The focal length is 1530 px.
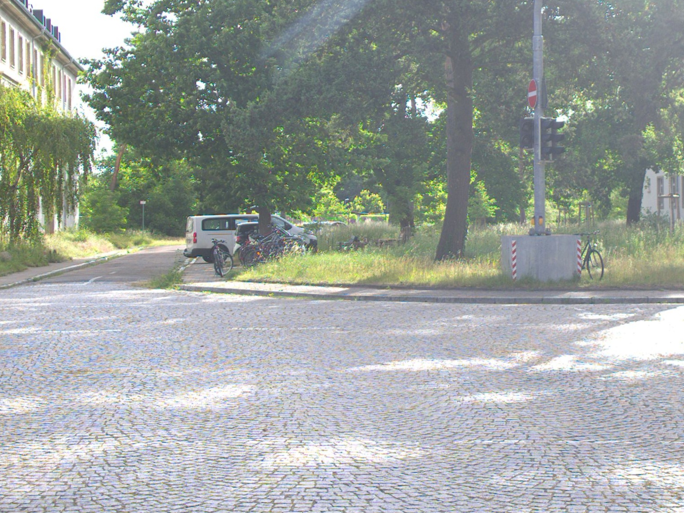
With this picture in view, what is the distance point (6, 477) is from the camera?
9.01 metres

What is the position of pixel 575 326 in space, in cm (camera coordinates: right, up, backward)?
(321, -95, -2105)

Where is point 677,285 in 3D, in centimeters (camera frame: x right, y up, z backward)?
(654, -56, -2990)

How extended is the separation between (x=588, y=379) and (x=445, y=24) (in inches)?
853

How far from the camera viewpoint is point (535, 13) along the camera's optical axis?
3375cm

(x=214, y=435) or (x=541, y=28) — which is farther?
(x=541, y=28)

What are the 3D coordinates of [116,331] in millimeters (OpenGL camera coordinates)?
(-3063, -1010, -20876)

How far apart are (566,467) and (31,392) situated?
5.78 metres

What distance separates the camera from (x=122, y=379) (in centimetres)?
1457

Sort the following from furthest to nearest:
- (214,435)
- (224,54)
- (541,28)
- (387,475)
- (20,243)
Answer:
(20,243)
(224,54)
(541,28)
(214,435)
(387,475)

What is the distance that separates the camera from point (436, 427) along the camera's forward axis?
11.1m

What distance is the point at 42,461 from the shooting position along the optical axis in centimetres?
969

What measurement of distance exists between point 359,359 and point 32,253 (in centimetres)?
3939

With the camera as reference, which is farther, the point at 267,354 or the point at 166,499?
the point at 267,354

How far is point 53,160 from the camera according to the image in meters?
60.6

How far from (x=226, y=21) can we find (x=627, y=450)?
40.9 metres

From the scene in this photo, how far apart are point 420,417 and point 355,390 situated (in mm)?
1908

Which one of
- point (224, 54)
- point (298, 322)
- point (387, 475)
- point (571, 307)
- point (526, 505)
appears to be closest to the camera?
point (526, 505)

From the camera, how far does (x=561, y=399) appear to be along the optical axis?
12.8 metres

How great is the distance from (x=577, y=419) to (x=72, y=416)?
385cm

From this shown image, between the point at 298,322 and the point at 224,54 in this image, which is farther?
the point at 224,54

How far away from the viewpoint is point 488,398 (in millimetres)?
12898

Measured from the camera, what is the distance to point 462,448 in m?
10.1
